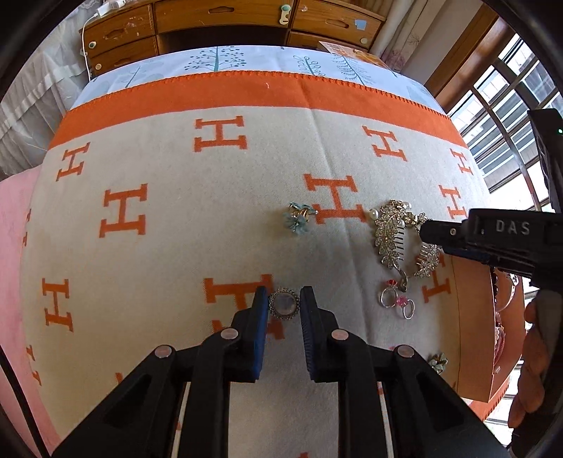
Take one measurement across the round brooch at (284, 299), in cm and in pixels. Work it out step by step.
Actual size ≈ 2.1 cm
Edges: (284, 287), (284, 320)
Apparent size = 320 − 287 = 33 px
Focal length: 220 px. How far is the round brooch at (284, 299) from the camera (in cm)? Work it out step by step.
Depth = focal length × actual size ÷ apparent size = 220 × 2.1 ÷ 33 = 14.0 cm
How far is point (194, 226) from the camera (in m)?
0.144
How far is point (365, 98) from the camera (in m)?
0.225
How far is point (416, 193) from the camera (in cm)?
19.0
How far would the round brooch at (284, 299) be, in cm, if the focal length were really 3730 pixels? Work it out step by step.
Depth = focal length × actual size ÷ apparent size = 3730 × 2.1 ÷ 33 = 237.4 cm
